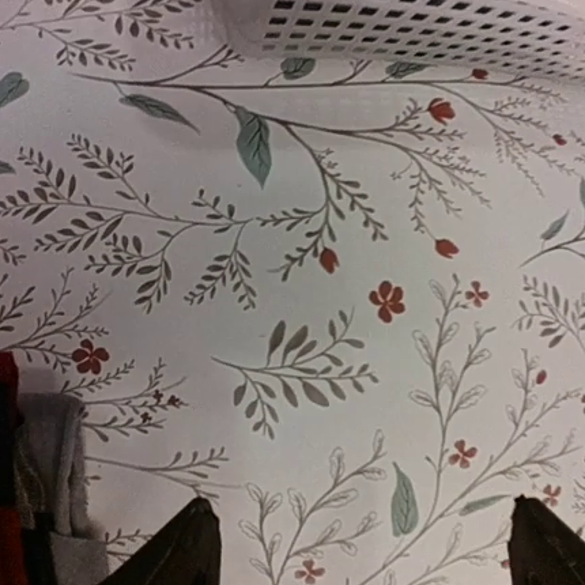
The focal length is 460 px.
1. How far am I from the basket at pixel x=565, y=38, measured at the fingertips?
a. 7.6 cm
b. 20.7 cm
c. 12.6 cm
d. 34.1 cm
b
